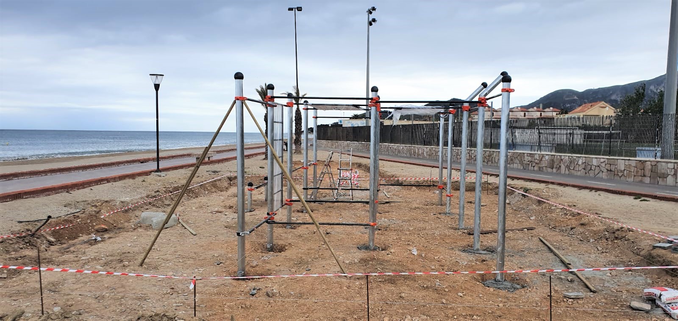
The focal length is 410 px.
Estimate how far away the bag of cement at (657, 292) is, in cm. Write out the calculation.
Edge pixels: (643, 295), (677, 290)
Actual size: about 40.7 cm
Size in pixels = sqrt((677 - 643)^2 + (295 - 290)^2) = 34 px
Depth = focal length * actual size / size in pixels = 410 * 40.7 / 34 = 490.8 cm
